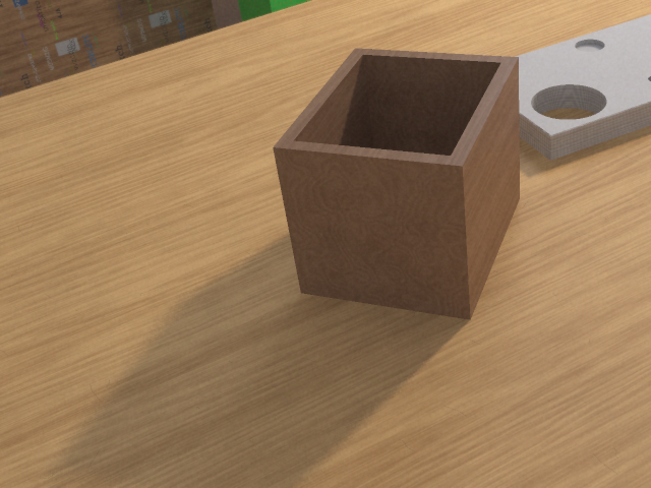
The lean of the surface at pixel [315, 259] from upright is 0°.
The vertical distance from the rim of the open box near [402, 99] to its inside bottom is 7.5 cm.
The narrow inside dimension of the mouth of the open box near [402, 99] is 7.1 cm.
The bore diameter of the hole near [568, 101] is 4.3 cm.
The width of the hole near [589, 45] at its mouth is 1.9 cm.
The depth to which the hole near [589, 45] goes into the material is 0.3 cm.
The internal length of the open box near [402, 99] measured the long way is 8.7 cm.
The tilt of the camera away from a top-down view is 54°.
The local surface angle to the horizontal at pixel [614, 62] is 0°.
